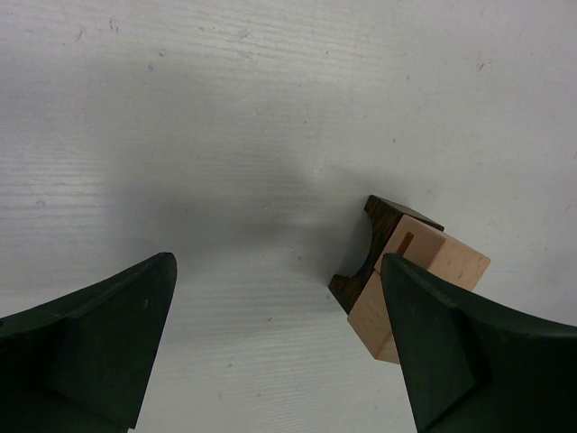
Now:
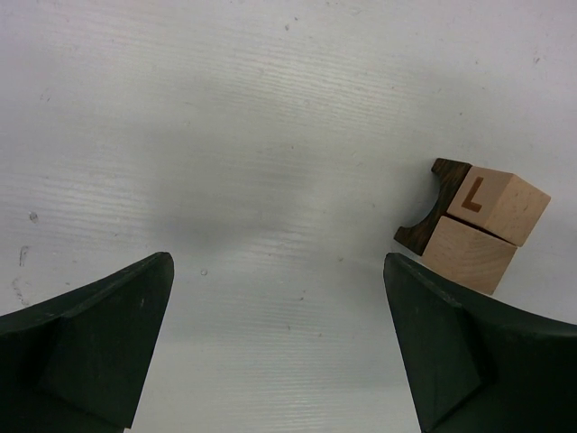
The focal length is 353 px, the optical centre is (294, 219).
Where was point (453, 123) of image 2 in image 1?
[385, 154]
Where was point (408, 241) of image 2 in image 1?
[341, 297]
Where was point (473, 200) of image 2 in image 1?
hidden
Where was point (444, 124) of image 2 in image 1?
[375, 157]
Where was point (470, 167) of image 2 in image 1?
[401, 217]
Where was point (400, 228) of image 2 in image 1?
[335, 277]
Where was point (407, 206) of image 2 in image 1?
[339, 251]
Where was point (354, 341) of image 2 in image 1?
[297, 391]
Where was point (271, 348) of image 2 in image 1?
[204, 415]
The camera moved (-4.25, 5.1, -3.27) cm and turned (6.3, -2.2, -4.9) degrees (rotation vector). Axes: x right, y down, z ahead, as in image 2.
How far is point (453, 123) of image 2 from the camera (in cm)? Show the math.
In image 1: (385, 154)
Lens distortion: small
With the camera's turn undone = (385, 154) rotated by (-6.3, 2.2, 4.9) degrees = (402, 201)
Parallax in y = 201 - 123 = 78 px
Pixels from centre = 201 - 219 = -18 px
Depth = (focal length * move down - pixels from centre * move ahead) / parallax = (353 * 5.1 - (-18) * (-3.27)) / 78 = (1800.3 - 58.86) / 78 = 1741.44 / 78 = 22.3 cm
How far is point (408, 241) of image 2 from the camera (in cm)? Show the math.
In image 1: (341, 297)
Lens distortion: small
With the camera's turn undone = (341, 297) rotated by (-6.3, 2.2, 4.9) degrees = (348, 344)
Parallax in y = 344 - 241 = 103 px
Pixels from centre = 344 - 219 = 125 px
Depth = (focal length * move down - pixels from centre * move ahead) / parallax = (353 * 5.1 - 125 * (-3.27)) / 103 = (1800.3 - (-408.75)) / 103 = 2209.05 / 103 = 21.4 cm
